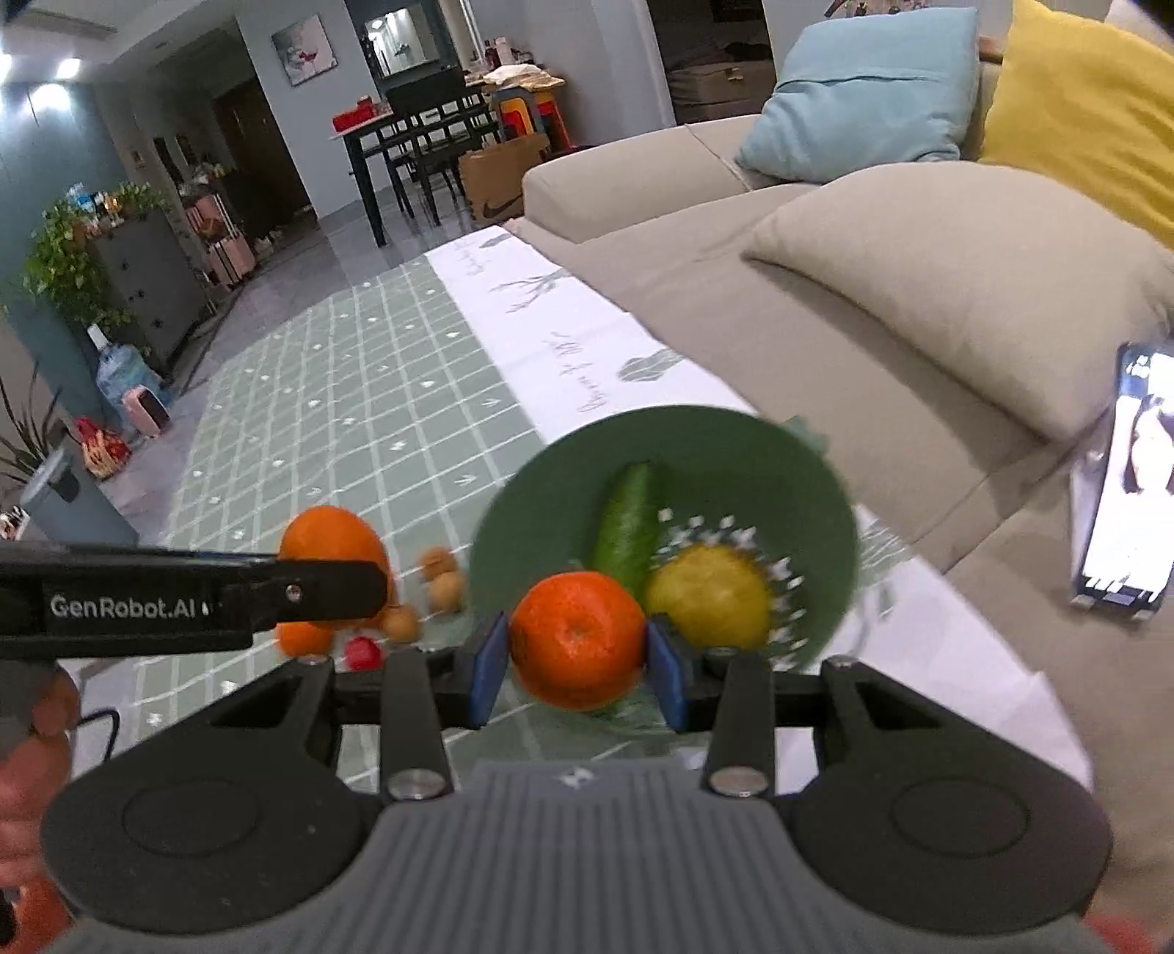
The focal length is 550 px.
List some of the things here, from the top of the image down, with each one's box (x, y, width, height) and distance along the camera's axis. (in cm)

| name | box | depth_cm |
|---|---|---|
| beige sofa | [514, 117, 660, 819] | 76.0 |
| cardboard box | [459, 134, 91, 90] | 223.3 |
| green bowl | [470, 406, 388, 262] | 31.8 |
| green cucumber | [591, 462, 73, 139] | 29.9 |
| yellow round fruit | [646, 545, 125, 104] | 25.2 |
| small brown ball | [418, 546, 41, 36] | 36.6 |
| small brown ball | [428, 571, 37, 42] | 34.7 |
| small brown ball | [379, 605, 41, 39] | 33.6 |
| small red fruit | [344, 636, 39, 35] | 32.5 |

